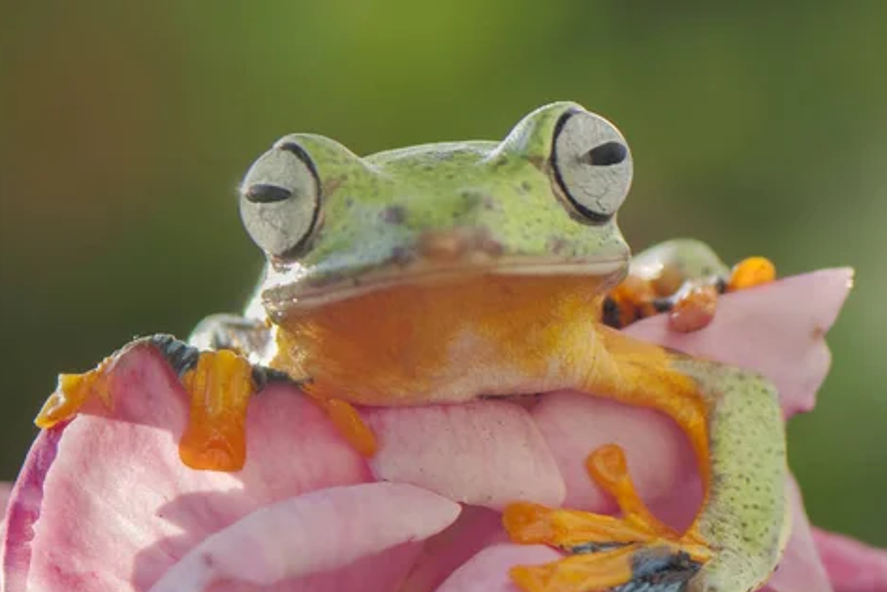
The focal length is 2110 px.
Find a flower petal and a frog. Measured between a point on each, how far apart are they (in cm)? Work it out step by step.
Flower petal: pixel (136, 514), depth ≈ 11.9 cm
Frog: pixel (498, 327), depth ≈ 12.9 cm
Difference in the image plane ≈ 2.4 cm
Depth difference = 12.9 - 11.9 = 1.0 cm
Total distance = √(difference in the image plane² + depth difference²) = √(2.4² + 1.0²) = 2.6 cm
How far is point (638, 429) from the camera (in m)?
0.132
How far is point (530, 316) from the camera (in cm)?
13.1
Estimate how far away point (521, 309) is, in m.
0.130
